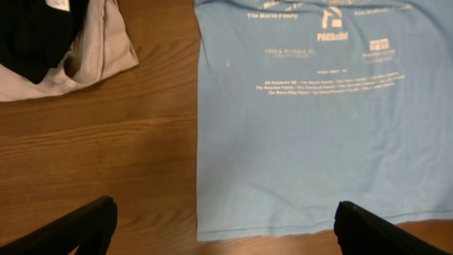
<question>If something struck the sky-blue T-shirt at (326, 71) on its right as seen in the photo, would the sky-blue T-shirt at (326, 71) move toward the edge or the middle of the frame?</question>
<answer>the middle</answer>
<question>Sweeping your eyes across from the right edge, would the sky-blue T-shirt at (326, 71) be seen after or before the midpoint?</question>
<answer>before</answer>
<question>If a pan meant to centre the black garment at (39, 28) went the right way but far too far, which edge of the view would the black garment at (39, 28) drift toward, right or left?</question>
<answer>right</answer>
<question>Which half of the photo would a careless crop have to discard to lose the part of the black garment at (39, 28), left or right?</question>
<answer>left</answer>
